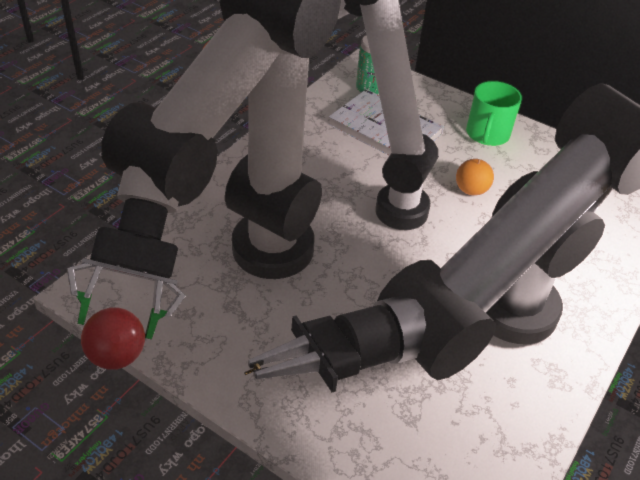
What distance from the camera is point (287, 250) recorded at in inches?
46.60

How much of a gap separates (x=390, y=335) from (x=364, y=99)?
0.760 meters

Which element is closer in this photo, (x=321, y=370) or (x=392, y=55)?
(x=321, y=370)

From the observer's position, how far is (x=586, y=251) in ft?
3.359

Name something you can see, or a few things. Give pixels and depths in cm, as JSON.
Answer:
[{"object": "mug", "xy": [490, 118], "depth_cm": 139.2}]

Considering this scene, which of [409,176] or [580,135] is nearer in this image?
[580,135]

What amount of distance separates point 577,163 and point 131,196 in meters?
0.566

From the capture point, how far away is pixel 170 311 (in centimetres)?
94.9

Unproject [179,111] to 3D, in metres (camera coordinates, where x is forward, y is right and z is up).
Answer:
(0.929, -0.176, 0.161)

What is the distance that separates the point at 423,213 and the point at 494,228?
1.118ft

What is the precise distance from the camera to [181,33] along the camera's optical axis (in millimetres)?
3302

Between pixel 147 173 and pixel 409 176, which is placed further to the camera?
pixel 409 176

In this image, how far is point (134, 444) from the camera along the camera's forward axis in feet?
6.228

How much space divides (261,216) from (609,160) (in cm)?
48.8

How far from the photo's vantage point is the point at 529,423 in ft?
3.364

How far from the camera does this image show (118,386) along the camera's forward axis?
2.016 meters

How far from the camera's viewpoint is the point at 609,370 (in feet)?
3.593

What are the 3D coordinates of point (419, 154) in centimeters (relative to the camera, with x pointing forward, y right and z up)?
(119.3, 16.0, 13.8)
